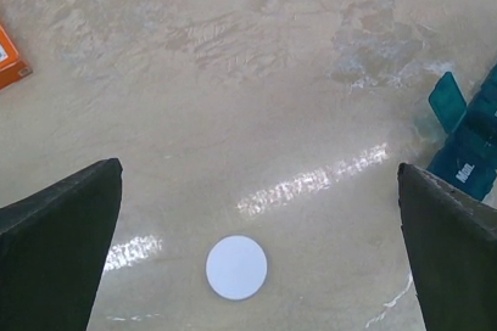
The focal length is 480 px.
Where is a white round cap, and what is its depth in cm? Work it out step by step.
Position in the image: (236, 264)
Endpoints: (236, 235), (236, 299)
Size in the image = 299 - 235 = 64 px
Real size ≈ 3.9 cm
Distance from the camera = focal length × real size / size in the image = 480 × 3.9 / 64 = 29.2 cm
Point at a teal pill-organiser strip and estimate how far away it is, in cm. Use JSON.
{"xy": [478, 146], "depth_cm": 32.9}
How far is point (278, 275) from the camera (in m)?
0.308
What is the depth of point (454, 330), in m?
0.100
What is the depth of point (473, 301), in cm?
9.0
